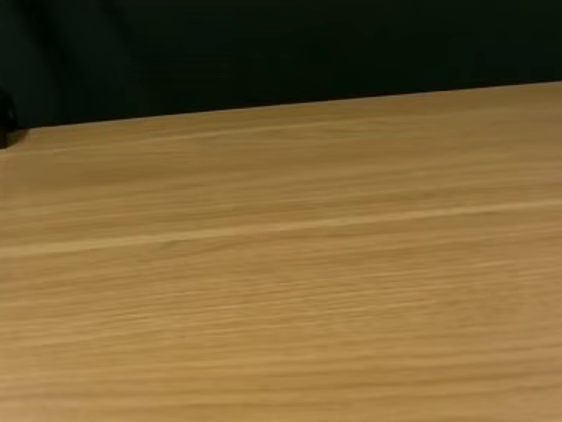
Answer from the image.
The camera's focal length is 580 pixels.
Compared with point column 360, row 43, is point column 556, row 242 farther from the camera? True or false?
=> false
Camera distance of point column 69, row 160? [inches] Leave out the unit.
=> 21
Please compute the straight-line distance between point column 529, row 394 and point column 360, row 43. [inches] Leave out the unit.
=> 19
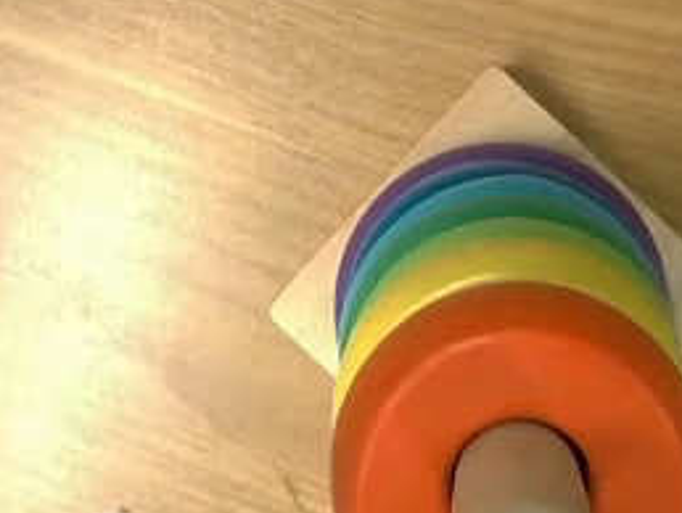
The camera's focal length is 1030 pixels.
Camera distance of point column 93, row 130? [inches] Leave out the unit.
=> 11
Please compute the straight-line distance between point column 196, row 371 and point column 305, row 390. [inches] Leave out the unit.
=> 1
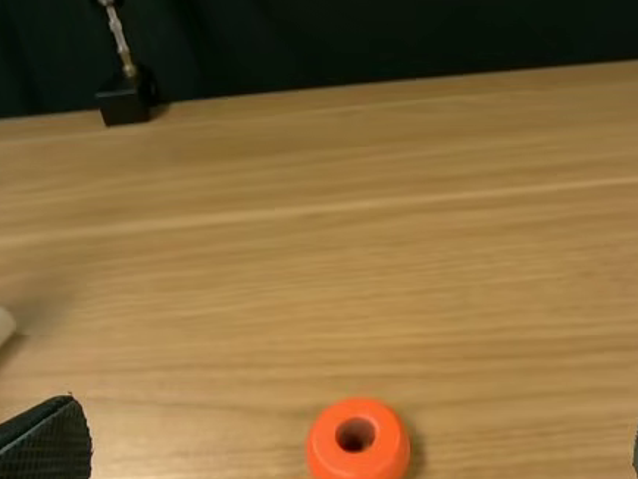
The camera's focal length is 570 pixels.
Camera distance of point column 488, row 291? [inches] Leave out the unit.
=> 13
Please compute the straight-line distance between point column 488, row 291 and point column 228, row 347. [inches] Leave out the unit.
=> 6
